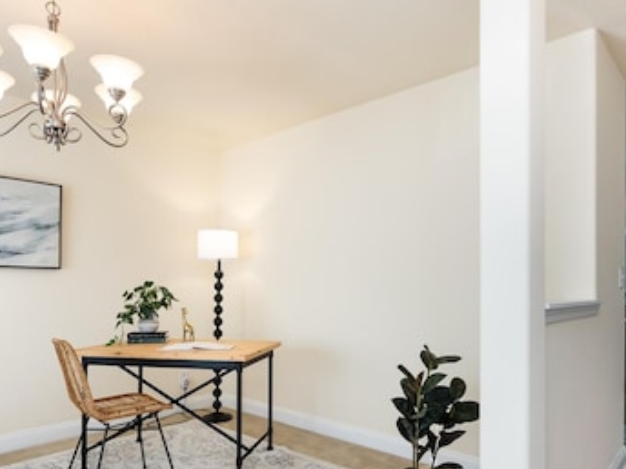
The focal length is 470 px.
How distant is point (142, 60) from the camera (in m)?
2.77

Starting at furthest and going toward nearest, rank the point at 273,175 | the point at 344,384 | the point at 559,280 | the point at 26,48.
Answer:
1. the point at 273,175
2. the point at 344,384
3. the point at 559,280
4. the point at 26,48

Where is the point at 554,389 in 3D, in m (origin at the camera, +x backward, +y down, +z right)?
(-1.62, 0.58, 0.89)

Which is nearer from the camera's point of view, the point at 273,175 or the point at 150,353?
the point at 150,353

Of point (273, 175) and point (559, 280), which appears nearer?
point (559, 280)

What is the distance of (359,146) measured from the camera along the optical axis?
130 inches

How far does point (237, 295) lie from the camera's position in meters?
4.18

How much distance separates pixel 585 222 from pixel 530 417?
1.21m

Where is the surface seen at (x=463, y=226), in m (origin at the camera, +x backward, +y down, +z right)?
(-2.71, -0.04, 0.88)

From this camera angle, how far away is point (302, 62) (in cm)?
274

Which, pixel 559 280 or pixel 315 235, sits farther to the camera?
pixel 315 235

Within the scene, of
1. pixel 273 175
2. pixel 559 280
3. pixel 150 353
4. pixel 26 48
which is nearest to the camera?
pixel 26 48

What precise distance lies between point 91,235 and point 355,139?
6.77 ft

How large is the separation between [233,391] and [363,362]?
1506 millimetres

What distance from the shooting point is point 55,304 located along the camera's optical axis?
11.0 ft

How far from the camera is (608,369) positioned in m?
2.32

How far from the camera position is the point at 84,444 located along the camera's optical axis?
8.34 feet

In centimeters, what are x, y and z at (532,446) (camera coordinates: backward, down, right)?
(-137, 67, 69)

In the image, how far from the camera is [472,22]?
2281mm

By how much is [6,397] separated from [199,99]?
2.34 metres

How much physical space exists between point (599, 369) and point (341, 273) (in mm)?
1736

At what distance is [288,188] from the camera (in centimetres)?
380

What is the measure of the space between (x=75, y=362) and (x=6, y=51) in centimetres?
174
